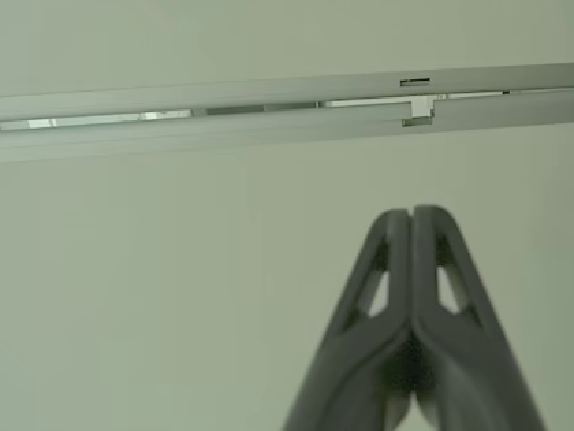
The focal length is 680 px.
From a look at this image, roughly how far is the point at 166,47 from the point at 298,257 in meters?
0.286

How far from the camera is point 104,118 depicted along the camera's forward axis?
0.794 m

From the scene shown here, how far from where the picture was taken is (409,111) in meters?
0.730

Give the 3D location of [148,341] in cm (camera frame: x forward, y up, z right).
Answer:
(91.2, -16.1, -17.3)

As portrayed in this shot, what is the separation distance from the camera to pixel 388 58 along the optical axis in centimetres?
71.5

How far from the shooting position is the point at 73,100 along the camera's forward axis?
0.787m

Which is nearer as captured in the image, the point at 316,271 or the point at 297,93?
the point at 297,93

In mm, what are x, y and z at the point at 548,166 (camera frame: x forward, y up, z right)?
(727, 54, 296)

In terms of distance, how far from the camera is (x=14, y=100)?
797mm

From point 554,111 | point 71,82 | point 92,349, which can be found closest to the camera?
point 554,111

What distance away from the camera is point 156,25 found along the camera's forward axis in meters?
0.738

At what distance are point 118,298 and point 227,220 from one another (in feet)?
0.601

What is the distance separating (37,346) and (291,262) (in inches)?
14.26

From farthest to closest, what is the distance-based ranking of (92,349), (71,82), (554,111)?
(92,349) > (71,82) > (554,111)

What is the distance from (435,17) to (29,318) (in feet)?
2.071

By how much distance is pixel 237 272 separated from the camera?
848 mm

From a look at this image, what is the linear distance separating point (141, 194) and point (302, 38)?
0.875ft

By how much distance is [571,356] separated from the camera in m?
0.833

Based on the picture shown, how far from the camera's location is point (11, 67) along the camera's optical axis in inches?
30.87

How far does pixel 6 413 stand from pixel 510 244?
2.364 ft

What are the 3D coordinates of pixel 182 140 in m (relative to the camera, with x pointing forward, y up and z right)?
(0.782, 0.085, -0.114)

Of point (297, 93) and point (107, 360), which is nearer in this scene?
point (297, 93)

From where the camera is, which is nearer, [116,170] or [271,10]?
[271,10]
